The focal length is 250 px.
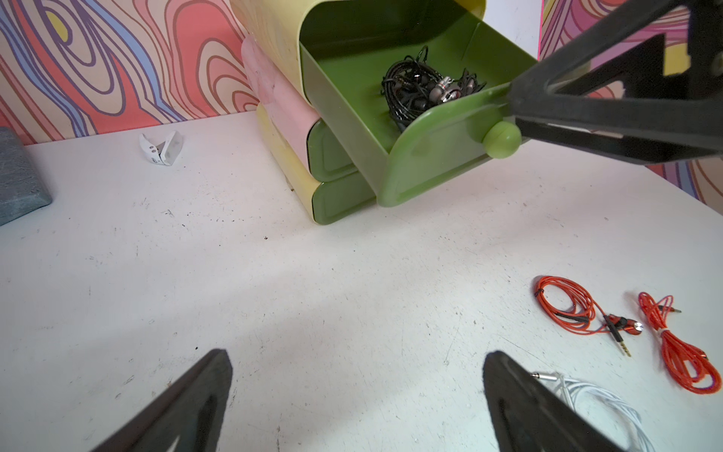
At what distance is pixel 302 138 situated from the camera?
0.774 feet

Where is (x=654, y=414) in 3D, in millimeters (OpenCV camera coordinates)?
(276, 171, 238)

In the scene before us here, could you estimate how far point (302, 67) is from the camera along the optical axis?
19.5cm

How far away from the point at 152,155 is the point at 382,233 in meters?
0.351

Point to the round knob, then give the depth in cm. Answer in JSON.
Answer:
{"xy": [503, 139], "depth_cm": 16.1}

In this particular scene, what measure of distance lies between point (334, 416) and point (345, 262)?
143 millimetres

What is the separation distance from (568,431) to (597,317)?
327mm

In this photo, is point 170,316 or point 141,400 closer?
point 141,400

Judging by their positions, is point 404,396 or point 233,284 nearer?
point 404,396

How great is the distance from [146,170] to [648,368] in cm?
66.6

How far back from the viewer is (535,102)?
123 millimetres

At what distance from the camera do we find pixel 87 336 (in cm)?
23.9

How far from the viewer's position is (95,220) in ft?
1.038

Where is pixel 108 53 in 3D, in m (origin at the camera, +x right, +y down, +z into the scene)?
(-0.387, -0.239, 0.383)

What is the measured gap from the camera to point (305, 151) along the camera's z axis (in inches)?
9.53

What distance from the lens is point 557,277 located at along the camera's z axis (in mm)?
309

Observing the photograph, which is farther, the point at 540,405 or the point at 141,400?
the point at 141,400

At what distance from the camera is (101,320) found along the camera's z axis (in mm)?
248
